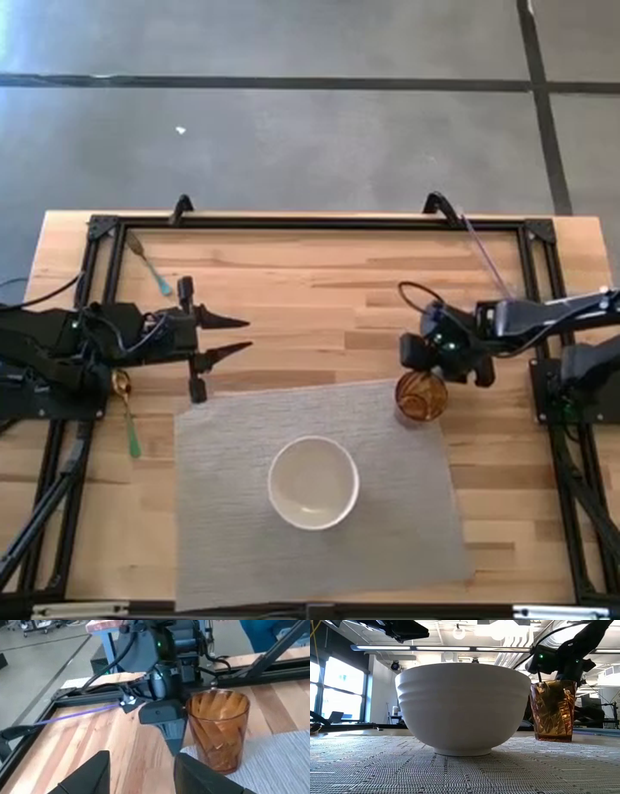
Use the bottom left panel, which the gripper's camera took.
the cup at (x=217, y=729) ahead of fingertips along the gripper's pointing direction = 0.281 m
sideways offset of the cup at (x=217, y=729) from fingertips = right: 0.131 m
